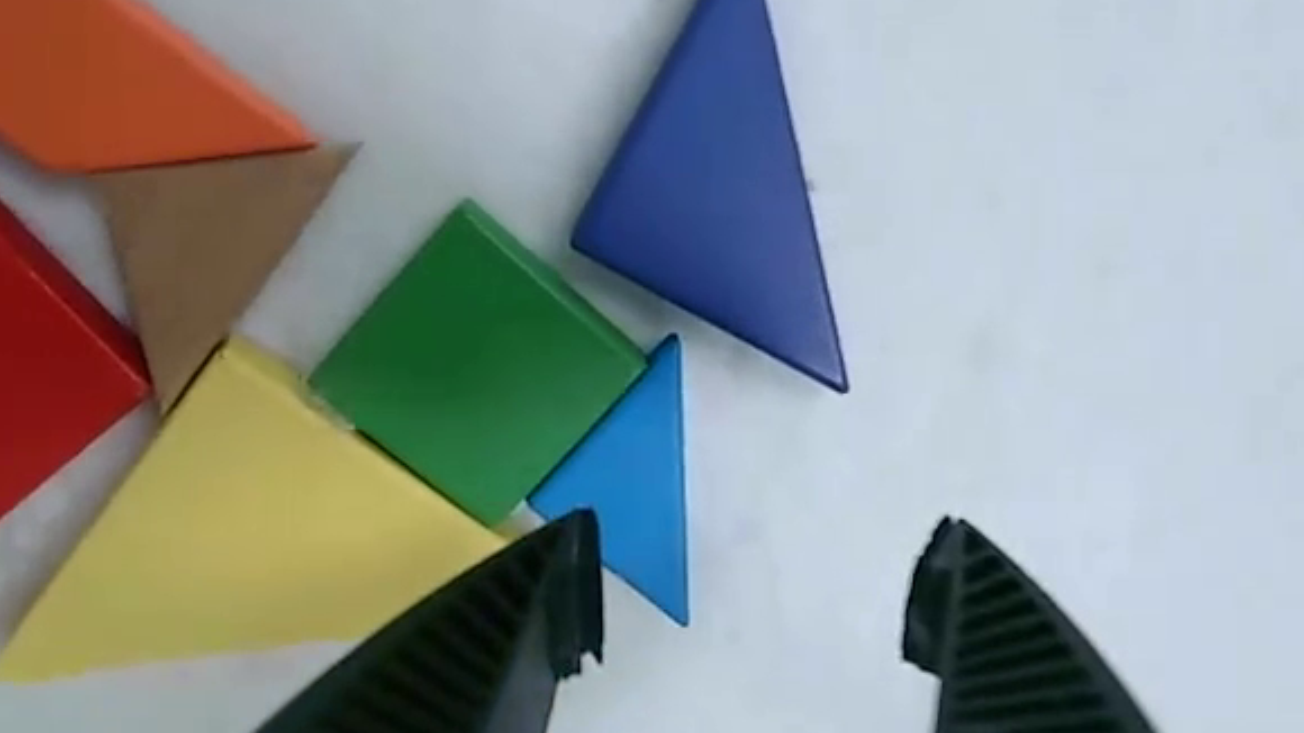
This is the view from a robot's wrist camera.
Pushing the small tan triangle at pixel <203, 230> from its right side in the image, would it travel toward the edge or the middle of the photo? the edge
Is a leftward move in the image the correct choice for getting from the small tan triangle at pixel <203, 230> to the green block at pixel <477, 369>? no
If the blue triangle at pixel <698, 212> and the green block at pixel <477, 369> swapped places, on which side of the blue triangle at pixel <698, 212> would the green block at pixel <477, 369> then be in the image, right or left? right
